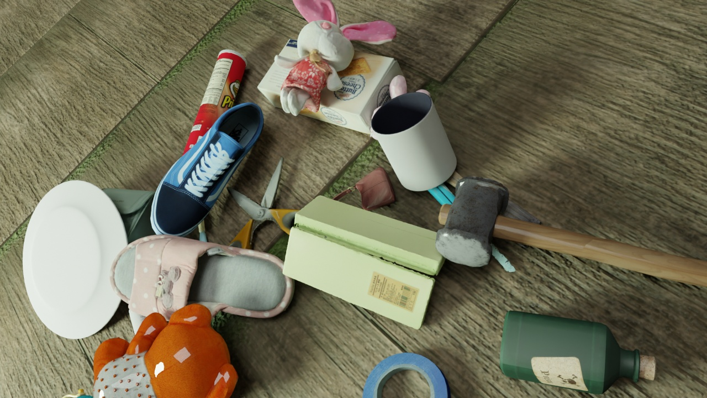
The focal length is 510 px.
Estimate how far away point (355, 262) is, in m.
0.572
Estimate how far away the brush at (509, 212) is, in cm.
61.9
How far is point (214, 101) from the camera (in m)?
0.829
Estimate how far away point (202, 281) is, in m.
0.645
